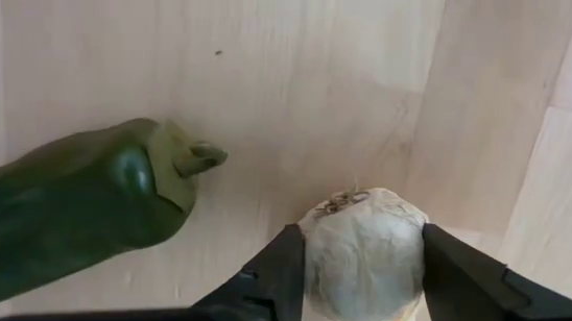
The white garlic at (365,253) has a depth from the camera of 4 inches.
